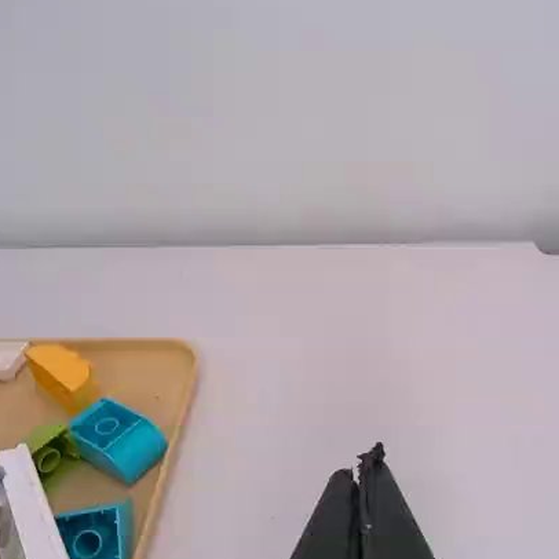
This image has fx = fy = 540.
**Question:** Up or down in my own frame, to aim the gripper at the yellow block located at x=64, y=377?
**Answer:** Down

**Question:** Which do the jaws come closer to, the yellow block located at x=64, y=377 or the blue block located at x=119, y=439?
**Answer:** The blue block

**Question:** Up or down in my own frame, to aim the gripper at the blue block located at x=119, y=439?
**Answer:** Down

